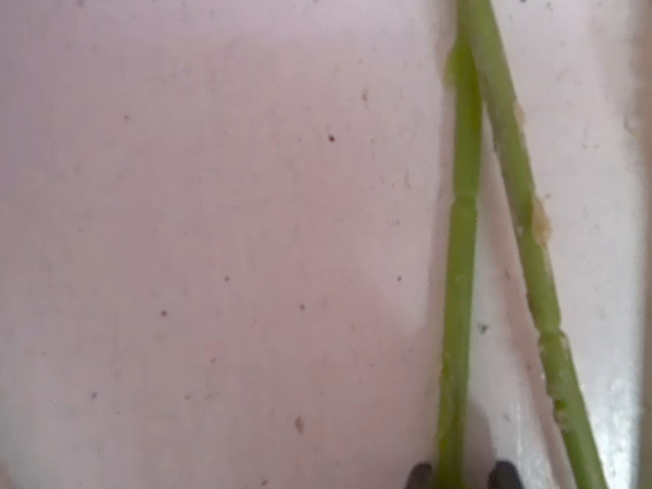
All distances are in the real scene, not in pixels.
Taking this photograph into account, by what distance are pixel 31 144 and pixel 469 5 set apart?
0.239 feet

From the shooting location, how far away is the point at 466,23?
0.265ft

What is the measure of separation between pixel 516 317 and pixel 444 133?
0.110 ft

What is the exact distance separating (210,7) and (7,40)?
3.1 cm

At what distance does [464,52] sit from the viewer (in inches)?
3.28

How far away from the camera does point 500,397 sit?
95 mm

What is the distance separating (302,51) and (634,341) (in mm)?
76

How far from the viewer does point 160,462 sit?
10.5cm

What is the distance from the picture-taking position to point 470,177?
0.09 meters

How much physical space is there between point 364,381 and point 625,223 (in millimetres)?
54

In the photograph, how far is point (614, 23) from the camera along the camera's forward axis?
0.258 feet

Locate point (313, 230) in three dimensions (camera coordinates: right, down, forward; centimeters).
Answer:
(-0.1, -0.3, 9.4)

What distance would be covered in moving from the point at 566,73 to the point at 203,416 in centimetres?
8.4

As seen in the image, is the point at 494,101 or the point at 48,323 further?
the point at 48,323

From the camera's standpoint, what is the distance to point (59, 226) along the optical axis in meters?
0.10

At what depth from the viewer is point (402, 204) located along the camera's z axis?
91mm

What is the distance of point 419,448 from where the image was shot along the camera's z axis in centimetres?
9.9

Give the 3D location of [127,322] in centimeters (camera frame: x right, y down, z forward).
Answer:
(-3.1, 1.2, 10.1)

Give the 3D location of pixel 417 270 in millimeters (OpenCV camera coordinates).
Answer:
(17, 4, 93)

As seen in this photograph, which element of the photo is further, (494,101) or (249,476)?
(249,476)
